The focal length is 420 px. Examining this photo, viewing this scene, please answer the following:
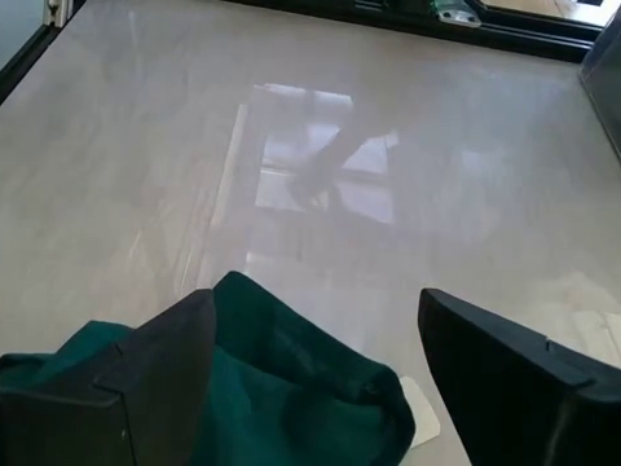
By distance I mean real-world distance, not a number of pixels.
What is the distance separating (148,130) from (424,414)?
27.5 centimetres

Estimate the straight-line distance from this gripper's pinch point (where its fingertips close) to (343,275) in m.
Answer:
0.17

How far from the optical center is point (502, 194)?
355 millimetres

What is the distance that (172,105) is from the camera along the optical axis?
0.34 m

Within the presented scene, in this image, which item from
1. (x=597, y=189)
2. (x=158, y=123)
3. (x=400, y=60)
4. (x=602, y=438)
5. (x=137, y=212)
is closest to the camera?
(x=602, y=438)

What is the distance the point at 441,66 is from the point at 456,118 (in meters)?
0.09

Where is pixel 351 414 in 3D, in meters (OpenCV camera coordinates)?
(0.019, 0.088, 0.204)

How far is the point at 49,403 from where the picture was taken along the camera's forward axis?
0.04m

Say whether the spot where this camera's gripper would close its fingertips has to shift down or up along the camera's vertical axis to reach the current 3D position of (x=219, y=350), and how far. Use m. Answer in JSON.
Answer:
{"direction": "down", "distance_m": 0.037}

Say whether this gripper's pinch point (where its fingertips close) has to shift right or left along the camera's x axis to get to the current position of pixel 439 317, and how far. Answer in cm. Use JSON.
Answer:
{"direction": "right", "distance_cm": 2.6}

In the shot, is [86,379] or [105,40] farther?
[105,40]

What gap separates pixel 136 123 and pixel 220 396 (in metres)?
0.23

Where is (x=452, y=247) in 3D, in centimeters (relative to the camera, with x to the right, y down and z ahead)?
(10.1, 1.1, 31.0)

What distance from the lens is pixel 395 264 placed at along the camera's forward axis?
29.1 centimetres

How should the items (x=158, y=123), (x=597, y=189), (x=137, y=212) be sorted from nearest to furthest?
(x=137, y=212), (x=158, y=123), (x=597, y=189)

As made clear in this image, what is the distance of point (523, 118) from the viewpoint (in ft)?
1.40

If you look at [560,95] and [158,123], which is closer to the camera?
[158,123]

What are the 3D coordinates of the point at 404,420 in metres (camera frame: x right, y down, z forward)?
(0.046, 0.092, 0.211)

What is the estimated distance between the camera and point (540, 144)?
0.41 meters

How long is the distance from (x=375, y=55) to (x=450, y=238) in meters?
0.23

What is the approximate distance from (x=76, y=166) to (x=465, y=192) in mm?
295

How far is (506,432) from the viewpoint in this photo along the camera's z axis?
7.5 cm

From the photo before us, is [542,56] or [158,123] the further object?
[542,56]

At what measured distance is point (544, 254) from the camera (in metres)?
0.32

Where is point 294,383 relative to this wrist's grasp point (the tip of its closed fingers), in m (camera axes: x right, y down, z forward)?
(-0.011, 0.056, 0.099)

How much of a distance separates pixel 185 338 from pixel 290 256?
0.649 ft

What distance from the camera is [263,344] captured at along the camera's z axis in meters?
0.22
